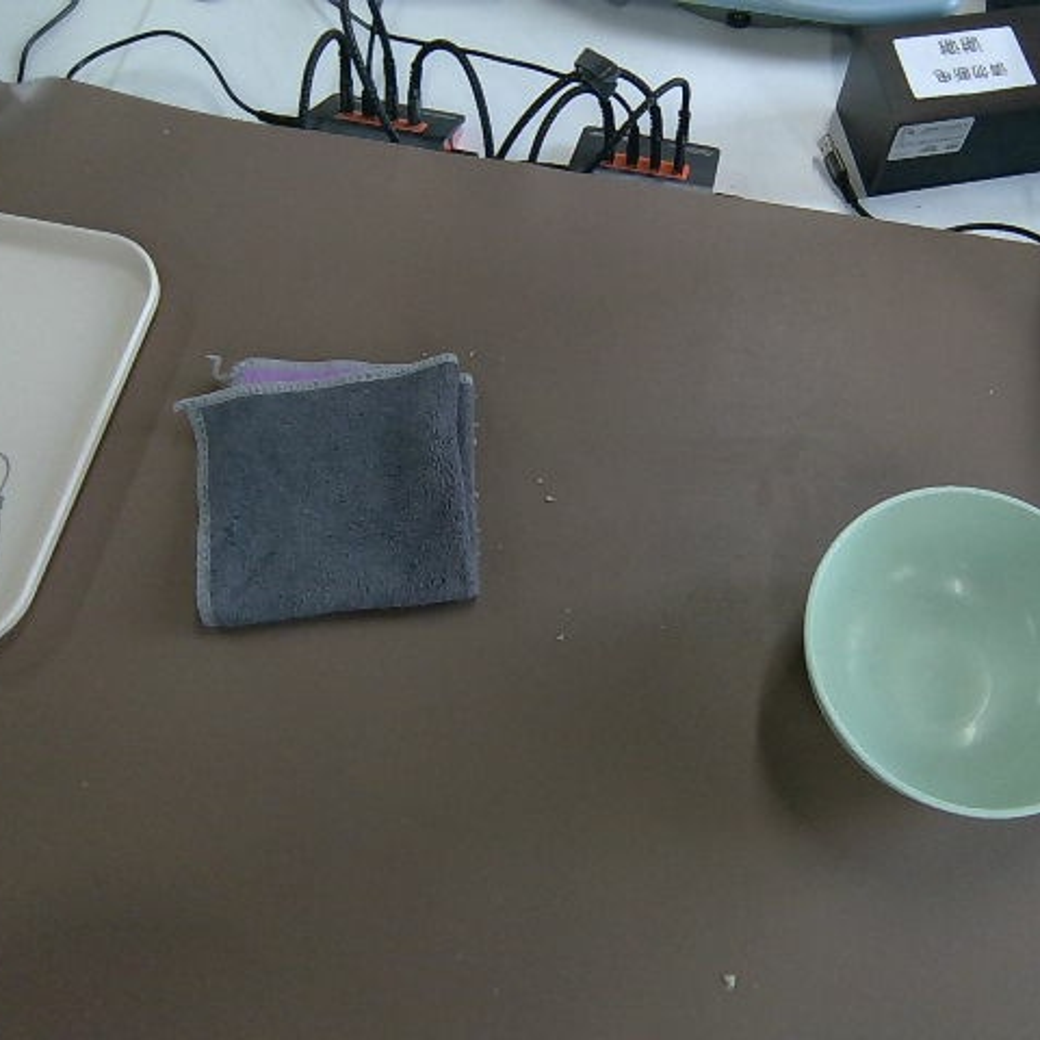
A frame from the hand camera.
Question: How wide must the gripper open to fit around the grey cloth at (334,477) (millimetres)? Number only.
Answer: 125

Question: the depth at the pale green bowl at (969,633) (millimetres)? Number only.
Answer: 443

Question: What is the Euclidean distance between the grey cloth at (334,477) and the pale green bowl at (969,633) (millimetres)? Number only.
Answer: 296

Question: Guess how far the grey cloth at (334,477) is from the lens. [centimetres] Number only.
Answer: 46.4

